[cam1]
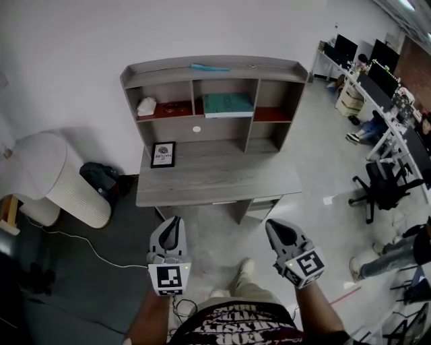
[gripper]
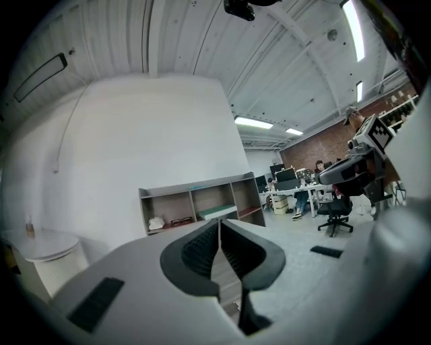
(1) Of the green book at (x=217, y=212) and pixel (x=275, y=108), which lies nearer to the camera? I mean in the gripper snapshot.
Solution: The green book at (x=217, y=212)
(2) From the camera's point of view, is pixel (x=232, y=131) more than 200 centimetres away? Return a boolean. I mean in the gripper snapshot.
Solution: False
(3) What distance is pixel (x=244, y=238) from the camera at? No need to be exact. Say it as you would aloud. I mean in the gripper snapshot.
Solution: Seven centimetres
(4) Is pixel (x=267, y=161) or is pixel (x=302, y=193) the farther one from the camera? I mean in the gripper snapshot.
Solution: Pixel (x=267, y=161)
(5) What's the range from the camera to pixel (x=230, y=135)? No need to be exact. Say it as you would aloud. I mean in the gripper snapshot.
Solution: One hundred four centimetres
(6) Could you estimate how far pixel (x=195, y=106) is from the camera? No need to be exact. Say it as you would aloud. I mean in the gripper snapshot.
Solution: Ninety-seven centimetres
